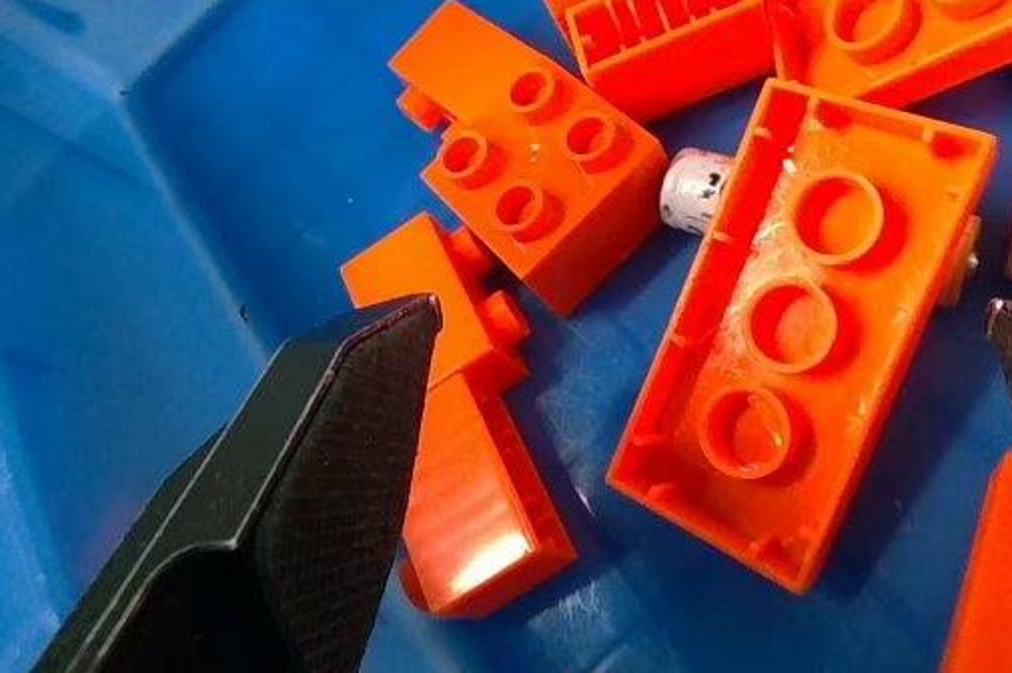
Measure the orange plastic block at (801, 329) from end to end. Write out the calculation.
Actual size ≈ 6.4 cm
Opposite edges: (715, 544), (889, 111)
Apparent size = sqrt((889 - 715)^2 + (544 - 111)^2) = 467 px
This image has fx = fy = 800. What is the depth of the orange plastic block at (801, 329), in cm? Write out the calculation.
Distance from the camera = focal length * actual size / apparent size = 800 * 6.4 / 467 = 11.0 cm
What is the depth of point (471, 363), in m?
0.126
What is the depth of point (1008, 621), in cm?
9.7
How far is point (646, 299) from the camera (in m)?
0.139
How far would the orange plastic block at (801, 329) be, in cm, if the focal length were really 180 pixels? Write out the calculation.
Distance from the camera = focal length * actual size / apparent size = 180 * 6.4 / 467 = 2.5 cm
